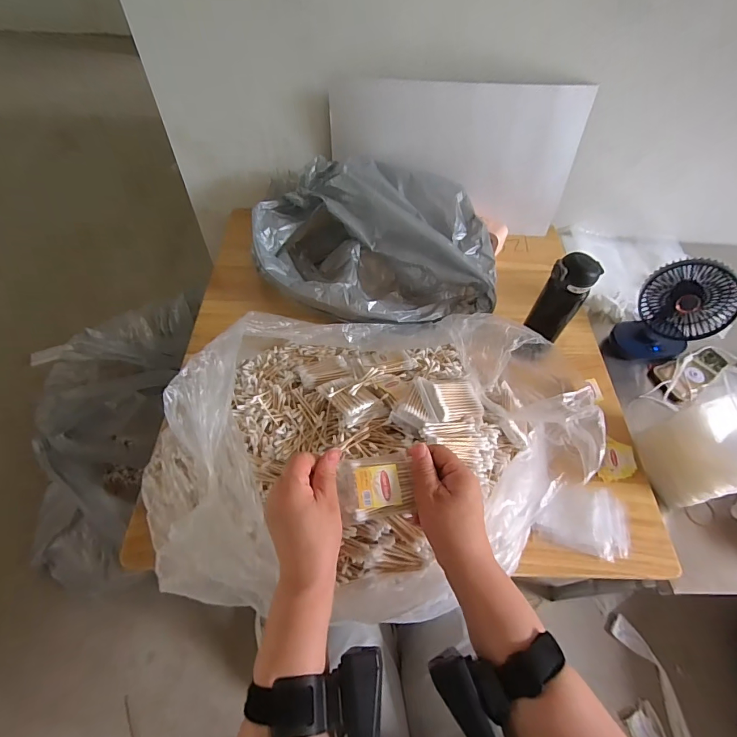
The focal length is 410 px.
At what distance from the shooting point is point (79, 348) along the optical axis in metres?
1.132

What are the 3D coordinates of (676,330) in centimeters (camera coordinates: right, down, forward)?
(61.8, -7.7, 81.6)

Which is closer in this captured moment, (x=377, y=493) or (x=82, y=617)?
(x=377, y=493)

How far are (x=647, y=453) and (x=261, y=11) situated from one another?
0.978 meters

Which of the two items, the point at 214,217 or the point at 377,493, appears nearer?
the point at 377,493

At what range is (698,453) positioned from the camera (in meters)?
0.586

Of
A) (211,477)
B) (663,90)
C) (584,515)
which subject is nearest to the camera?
(211,477)

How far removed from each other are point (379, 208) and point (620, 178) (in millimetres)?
657

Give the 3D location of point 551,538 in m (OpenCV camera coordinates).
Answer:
(0.264, 0.246, 0.588)

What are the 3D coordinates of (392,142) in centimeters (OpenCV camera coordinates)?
(4.8, -44.8, 80.6)

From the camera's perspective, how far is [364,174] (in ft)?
2.445

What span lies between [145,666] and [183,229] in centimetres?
147.5

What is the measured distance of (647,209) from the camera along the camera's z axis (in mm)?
1005

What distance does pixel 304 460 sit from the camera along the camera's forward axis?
0.387 m

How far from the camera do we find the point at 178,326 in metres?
1.138

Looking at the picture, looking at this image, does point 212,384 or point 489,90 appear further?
point 489,90

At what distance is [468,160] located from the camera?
844 millimetres

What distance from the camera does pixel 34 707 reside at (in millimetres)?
878

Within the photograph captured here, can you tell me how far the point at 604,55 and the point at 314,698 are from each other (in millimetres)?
1154

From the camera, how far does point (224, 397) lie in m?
0.446

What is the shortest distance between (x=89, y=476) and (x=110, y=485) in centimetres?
20.5

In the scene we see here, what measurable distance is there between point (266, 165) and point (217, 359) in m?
0.611

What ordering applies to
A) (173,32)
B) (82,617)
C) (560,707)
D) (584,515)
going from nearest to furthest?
(560,707) → (584,515) → (173,32) → (82,617)
